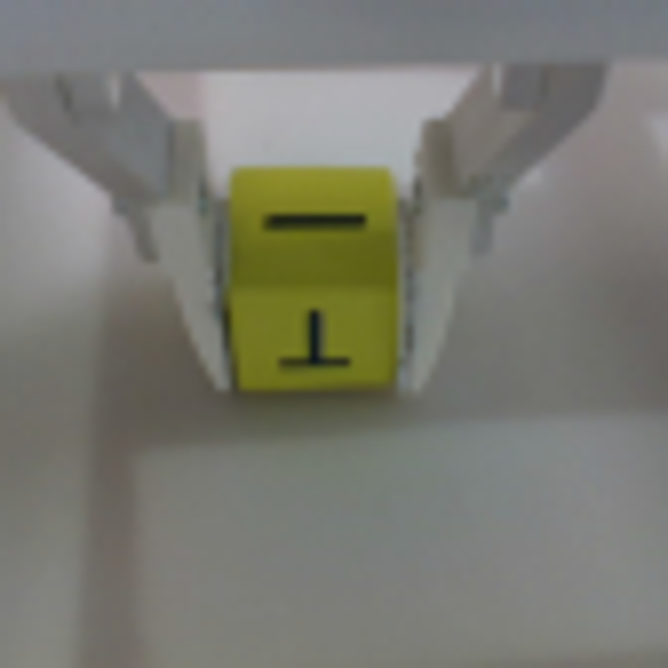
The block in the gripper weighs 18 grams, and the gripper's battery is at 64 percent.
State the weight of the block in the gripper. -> The block weighs 18 grams.
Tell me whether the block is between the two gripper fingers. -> Yes, the block is between the two gripper fingers.
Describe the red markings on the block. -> The markings are black, not red.
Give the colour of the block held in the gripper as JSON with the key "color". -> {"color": "yellow"}
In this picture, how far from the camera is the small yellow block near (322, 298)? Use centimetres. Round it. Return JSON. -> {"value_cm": 16}
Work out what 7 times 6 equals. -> 7 times 6 equals 42.
